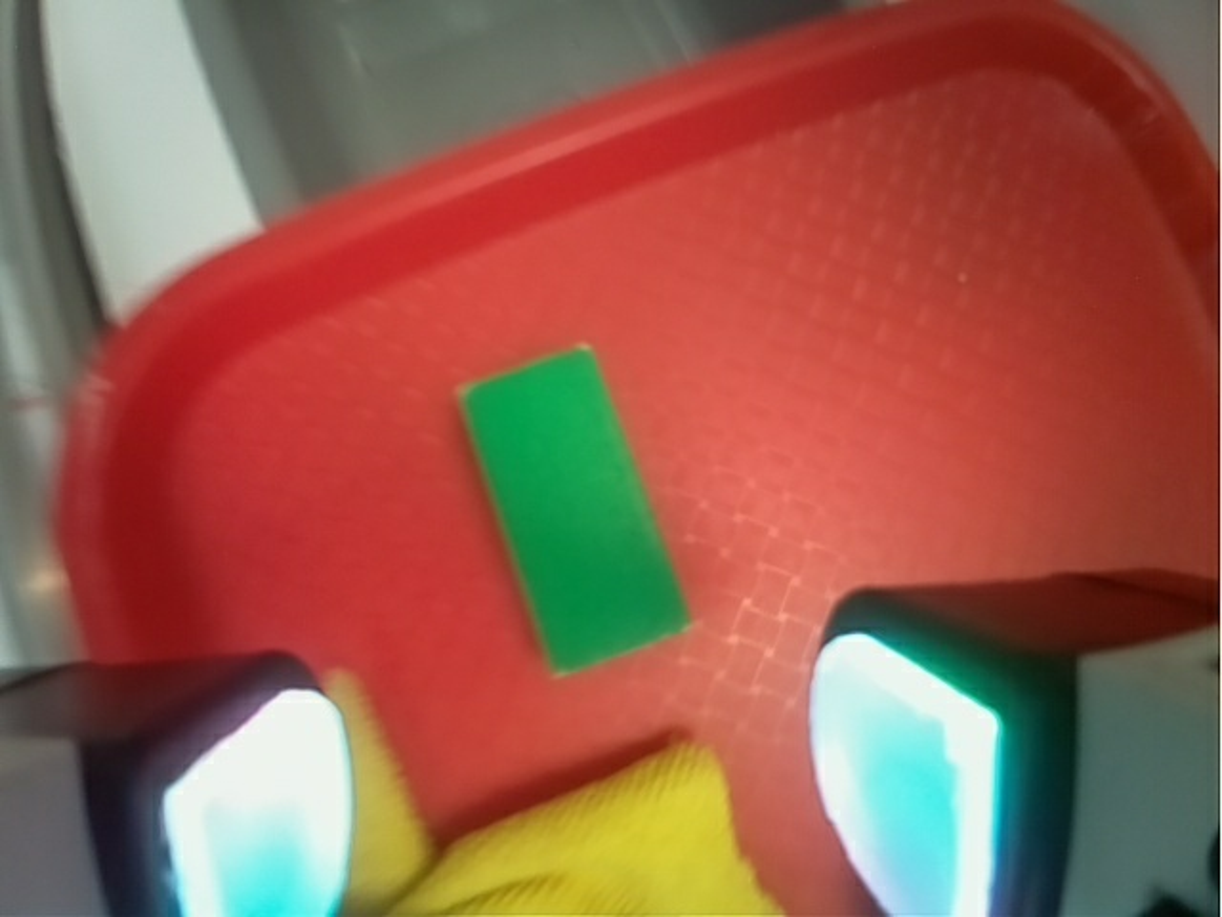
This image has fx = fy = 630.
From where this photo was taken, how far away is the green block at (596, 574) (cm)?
Roughly 12.3 cm
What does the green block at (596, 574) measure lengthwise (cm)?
Roughly 5.9 cm
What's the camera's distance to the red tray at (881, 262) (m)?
Roughly 0.147 m
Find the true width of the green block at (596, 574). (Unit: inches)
Roughly 1.1 in
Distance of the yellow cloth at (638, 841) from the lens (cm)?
Roughly 11.6 cm
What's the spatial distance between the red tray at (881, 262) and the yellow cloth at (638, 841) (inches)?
Roughly 5.4 in
